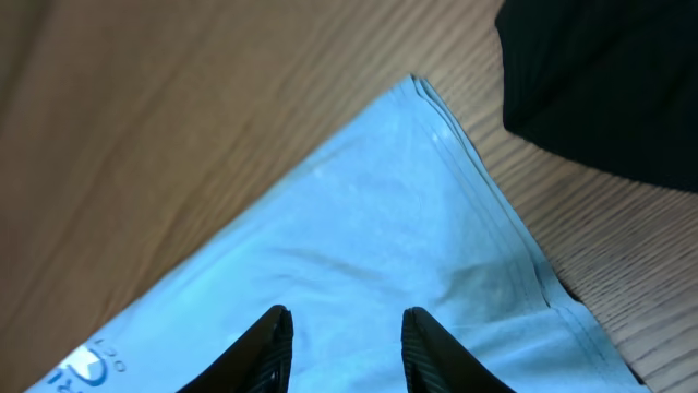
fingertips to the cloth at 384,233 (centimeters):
17.1
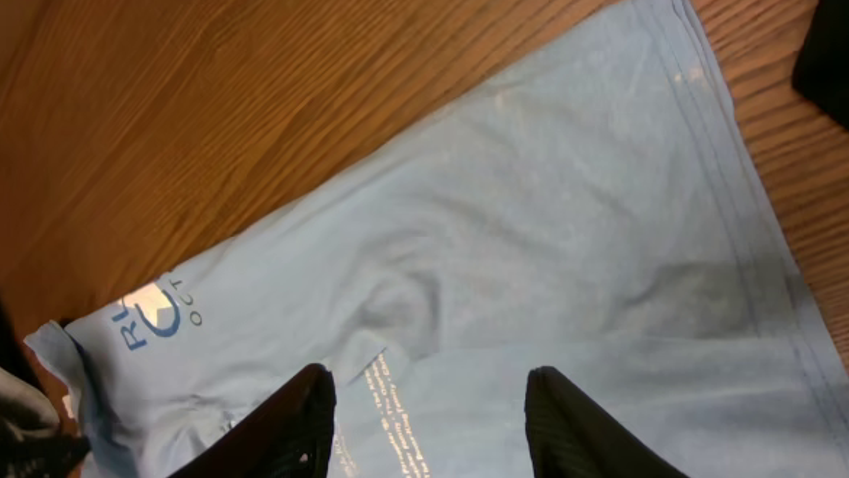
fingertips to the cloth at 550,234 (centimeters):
18.7
